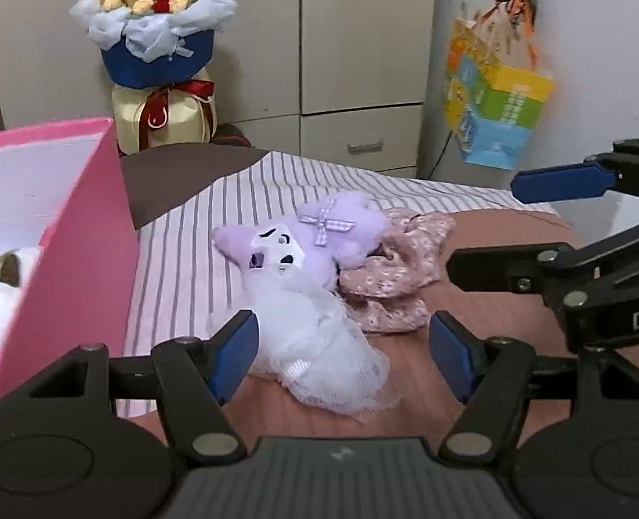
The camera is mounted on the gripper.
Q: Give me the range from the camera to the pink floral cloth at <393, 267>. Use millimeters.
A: 251
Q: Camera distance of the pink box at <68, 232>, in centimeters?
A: 17.3
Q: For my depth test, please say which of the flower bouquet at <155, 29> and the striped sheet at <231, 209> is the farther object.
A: flower bouquet
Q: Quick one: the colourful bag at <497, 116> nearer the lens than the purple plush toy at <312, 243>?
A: no
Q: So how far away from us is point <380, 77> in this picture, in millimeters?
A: 992
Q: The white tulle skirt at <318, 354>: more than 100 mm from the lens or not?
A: yes
